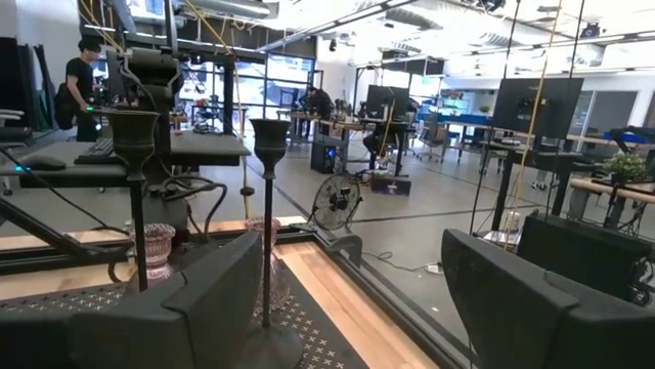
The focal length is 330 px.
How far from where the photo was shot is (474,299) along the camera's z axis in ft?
0.29

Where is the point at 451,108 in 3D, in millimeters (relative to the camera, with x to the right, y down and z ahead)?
(2016, -1236, 5241)

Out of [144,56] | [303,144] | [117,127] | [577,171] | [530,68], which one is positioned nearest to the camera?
[117,127]

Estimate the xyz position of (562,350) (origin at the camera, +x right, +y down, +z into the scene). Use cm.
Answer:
(4.4, 3.0, 6.1)

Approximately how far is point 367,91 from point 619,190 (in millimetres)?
3464

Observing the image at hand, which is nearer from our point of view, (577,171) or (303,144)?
(577,171)

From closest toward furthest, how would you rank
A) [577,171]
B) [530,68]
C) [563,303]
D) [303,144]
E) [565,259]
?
[563,303] < [565,259] < [577,171] < [530,68] < [303,144]

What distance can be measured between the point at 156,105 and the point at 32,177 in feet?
2.62

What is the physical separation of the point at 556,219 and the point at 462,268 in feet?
8.62

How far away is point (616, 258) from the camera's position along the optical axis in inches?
74.84

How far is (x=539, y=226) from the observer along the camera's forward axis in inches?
85.96

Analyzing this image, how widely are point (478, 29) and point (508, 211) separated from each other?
10.525ft

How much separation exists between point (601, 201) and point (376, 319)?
2.75 meters

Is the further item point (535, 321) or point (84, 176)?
point (84, 176)

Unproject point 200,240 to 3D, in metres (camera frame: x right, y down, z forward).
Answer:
(-0.291, 0.126, 0.774)

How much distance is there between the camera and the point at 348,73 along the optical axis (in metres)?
5.38

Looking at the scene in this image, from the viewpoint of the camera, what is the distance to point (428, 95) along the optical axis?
17.652ft

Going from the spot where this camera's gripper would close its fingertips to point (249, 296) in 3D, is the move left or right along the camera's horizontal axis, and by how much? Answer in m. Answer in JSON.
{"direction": "left", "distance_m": 0.031}

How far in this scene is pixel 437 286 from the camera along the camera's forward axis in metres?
2.36

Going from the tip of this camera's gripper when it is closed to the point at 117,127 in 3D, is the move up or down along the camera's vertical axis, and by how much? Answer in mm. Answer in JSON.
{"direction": "up", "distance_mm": 56}

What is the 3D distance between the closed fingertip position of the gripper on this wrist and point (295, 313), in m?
0.28

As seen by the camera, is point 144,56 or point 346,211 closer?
point 144,56

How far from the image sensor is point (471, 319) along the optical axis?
3.53 inches

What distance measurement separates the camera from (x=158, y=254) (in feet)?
1.04

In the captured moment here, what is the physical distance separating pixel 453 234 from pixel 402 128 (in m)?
4.98

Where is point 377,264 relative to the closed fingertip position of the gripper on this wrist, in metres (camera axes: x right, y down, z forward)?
(0.399, 0.594, 2.480)

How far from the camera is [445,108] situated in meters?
5.27
